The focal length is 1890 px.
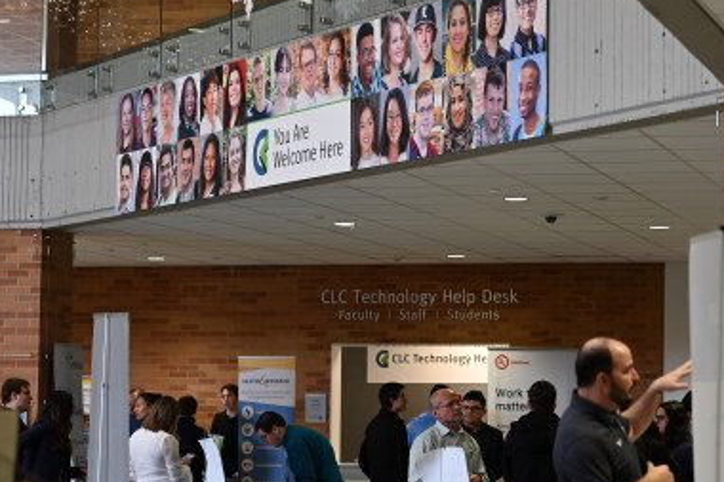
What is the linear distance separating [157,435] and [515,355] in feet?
31.0

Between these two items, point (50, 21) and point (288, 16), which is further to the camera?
point (50, 21)

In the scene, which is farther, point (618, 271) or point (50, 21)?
point (618, 271)

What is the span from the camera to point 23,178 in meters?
18.1

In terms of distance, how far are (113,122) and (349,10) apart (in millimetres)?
4196

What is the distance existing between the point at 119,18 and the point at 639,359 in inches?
320

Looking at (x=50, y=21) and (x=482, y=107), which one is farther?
(x=50, y=21)

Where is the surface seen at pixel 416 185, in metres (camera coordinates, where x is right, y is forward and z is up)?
(0.41, 14.38, 0.42)

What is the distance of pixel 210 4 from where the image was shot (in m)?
15.6

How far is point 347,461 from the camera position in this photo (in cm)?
2285

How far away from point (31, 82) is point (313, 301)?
651 cm

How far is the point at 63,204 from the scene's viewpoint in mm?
17728

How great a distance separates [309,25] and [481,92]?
2533 millimetres

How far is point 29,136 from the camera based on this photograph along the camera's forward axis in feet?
59.4

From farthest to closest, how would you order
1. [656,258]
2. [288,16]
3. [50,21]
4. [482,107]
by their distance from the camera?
[656,258]
[50,21]
[288,16]
[482,107]

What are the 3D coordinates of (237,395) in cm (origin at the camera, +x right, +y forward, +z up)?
(-127, 1928, -157)

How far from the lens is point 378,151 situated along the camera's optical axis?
1302 centimetres

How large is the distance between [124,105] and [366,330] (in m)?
7.29

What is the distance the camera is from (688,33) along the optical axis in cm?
851

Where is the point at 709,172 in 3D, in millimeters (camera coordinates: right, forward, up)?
(2461, 13262, 485)

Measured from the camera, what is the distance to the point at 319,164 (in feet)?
45.0

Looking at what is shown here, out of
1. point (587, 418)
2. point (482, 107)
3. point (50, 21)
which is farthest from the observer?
point (50, 21)

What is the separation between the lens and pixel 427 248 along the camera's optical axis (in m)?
20.7
